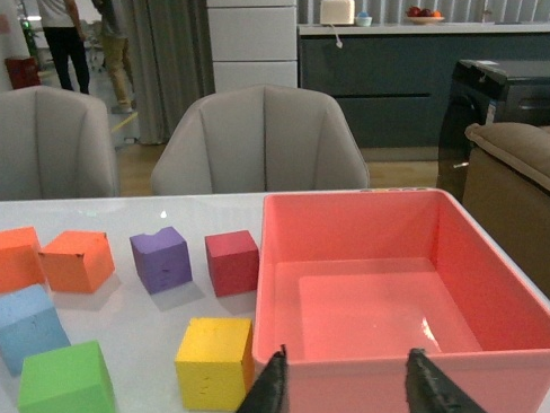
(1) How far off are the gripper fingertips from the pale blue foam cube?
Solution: 16.9 inches
